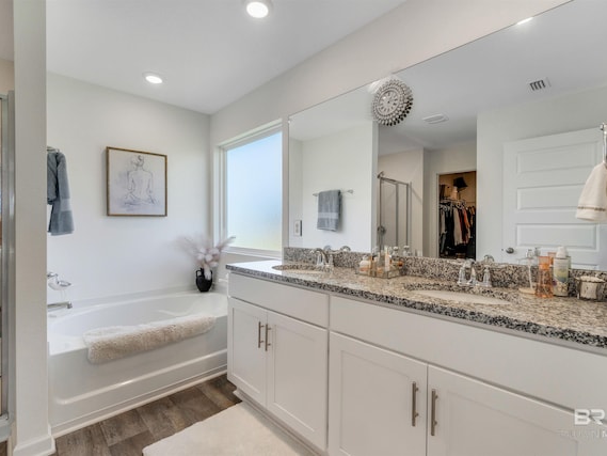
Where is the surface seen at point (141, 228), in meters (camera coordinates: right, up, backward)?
(-1.63, 0.00, -2.97)

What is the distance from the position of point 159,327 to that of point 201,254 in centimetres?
117

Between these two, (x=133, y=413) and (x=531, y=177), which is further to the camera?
(x=133, y=413)

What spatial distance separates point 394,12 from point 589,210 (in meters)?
1.46

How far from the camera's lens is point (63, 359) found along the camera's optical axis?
68.8 inches

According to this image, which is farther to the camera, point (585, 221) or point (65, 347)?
point (65, 347)

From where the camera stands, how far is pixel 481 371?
3.09 feet

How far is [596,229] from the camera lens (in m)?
1.18

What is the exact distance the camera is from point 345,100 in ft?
6.68

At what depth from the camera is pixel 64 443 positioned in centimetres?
163

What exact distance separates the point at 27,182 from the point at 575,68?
8.45 feet

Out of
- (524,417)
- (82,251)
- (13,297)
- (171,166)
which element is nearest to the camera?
(524,417)

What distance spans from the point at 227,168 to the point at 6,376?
2473mm

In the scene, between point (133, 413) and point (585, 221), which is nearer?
point (585, 221)

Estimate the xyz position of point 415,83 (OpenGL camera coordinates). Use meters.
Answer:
(0.64, 0.83, -1.69)

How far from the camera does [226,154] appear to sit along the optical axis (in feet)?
11.2

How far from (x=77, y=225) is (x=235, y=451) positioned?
2.28 metres

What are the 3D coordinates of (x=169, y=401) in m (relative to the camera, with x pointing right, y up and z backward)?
(-0.92, -1.19, -2.03)

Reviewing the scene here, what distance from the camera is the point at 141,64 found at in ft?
7.70

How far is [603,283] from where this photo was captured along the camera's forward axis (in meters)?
1.09

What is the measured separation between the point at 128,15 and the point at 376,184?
1.85 m

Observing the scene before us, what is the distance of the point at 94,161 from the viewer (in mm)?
2686

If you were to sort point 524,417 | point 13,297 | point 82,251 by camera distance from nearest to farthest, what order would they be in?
point 524,417, point 13,297, point 82,251
